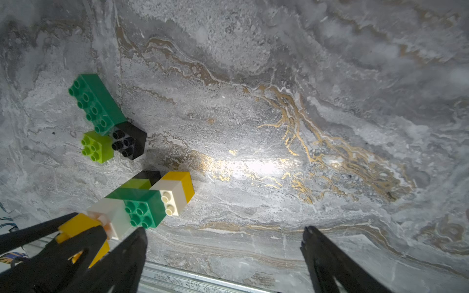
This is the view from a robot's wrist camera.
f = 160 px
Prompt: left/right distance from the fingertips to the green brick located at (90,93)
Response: For the green brick located at (90,93): 162 millimetres to the left.

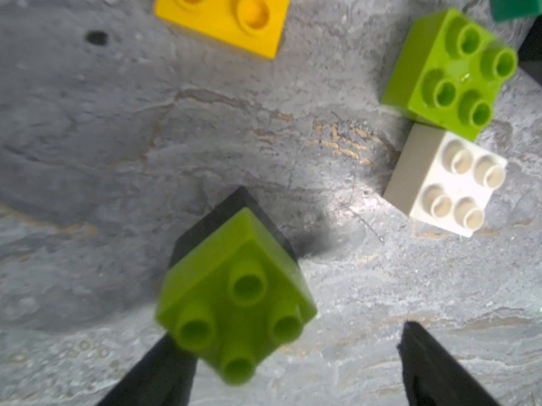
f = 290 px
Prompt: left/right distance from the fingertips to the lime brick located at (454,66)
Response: For the lime brick located at (454,66): 51 millimetres to the right.

